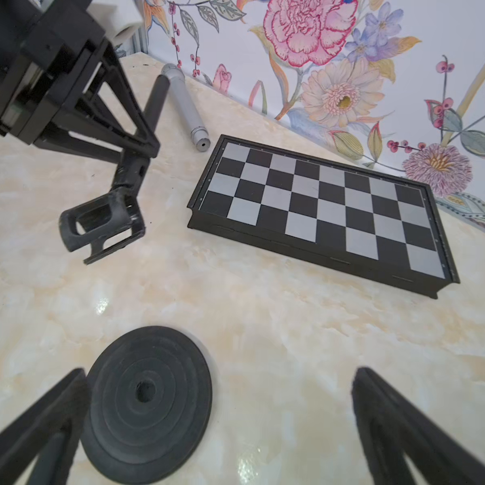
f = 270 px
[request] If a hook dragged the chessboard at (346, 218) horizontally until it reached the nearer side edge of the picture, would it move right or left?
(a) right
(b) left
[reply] a
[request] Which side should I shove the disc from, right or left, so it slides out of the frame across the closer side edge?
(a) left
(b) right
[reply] b
